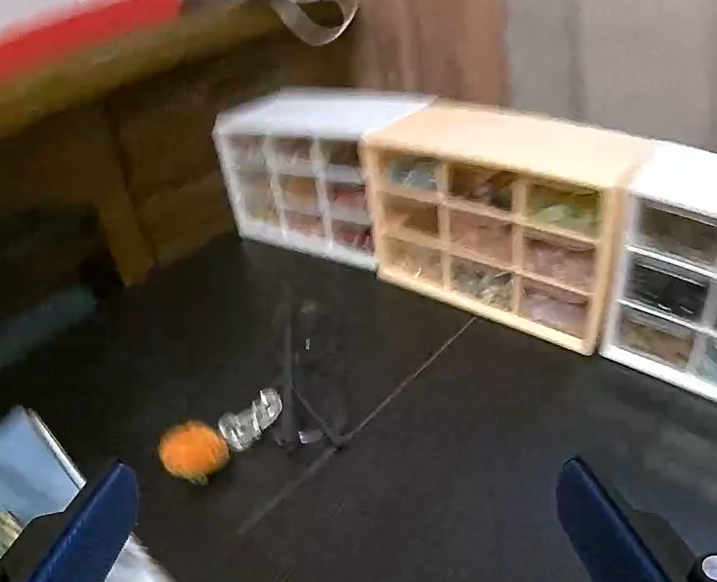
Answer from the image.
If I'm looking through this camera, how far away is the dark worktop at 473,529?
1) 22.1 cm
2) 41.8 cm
1) 22.1 cm
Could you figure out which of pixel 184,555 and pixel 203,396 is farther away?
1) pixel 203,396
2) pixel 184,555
1) pixel 203,396
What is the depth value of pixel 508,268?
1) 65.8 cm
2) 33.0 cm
2) 33.0 cm
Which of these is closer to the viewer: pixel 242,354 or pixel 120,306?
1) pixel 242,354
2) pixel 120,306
1) pixel 242,354
